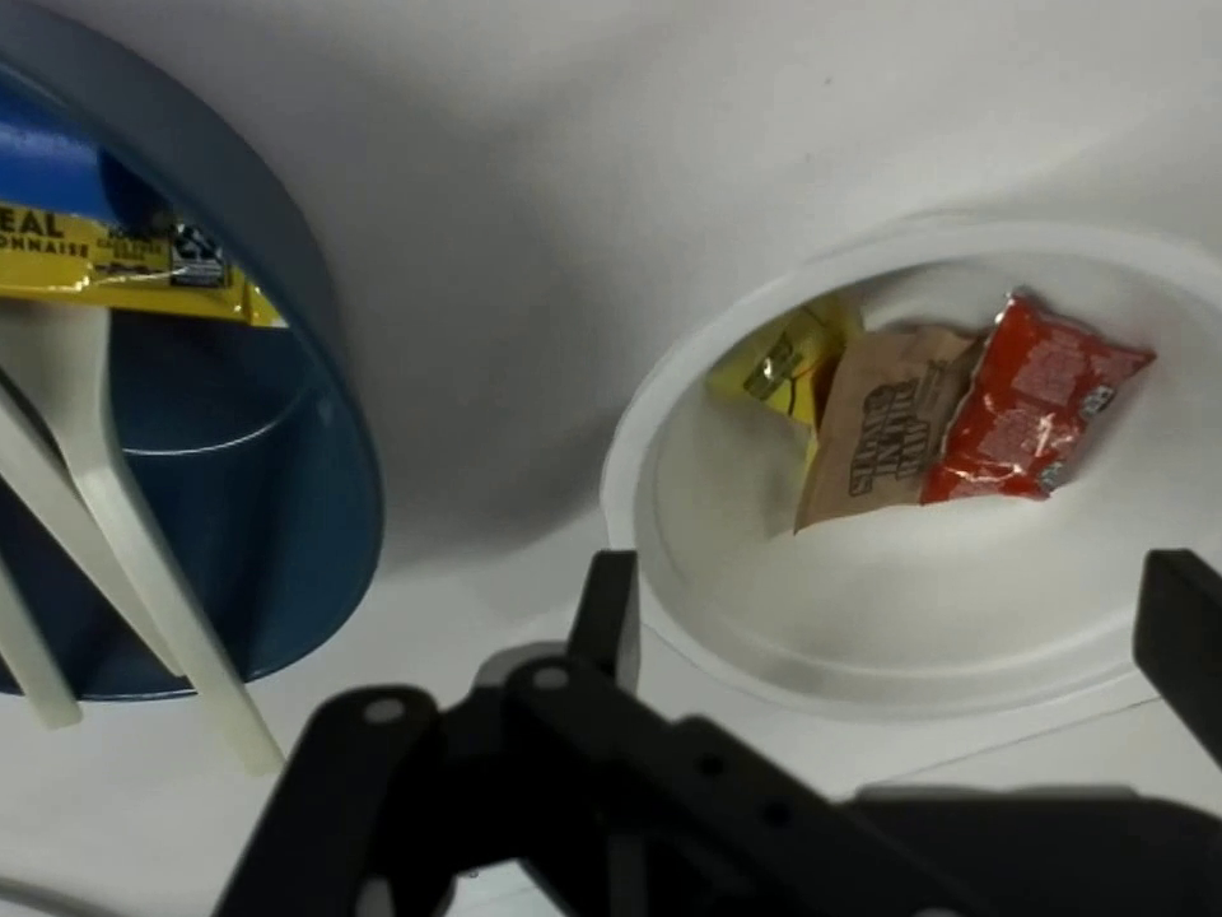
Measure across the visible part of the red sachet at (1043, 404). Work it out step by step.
Physical size ≈ 4.9 cm
Edges: (999, 493), (1083, 324)
Apparent size = sqrt((1083 - 999)^2 + (493 - 324)^2) = 189 px
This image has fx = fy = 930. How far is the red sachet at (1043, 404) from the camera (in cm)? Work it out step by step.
Depth = focal length * physical size / apparent size = 930 * 4.9 / 189 = 24.1 cm
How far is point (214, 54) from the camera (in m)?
0.188
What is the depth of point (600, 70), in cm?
18.9
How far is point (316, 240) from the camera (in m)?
0.217
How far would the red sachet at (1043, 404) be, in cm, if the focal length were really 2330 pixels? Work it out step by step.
Depth = focal length * physical size / apparent size = 2330 * 4.9 / 189 = 60.4 cm
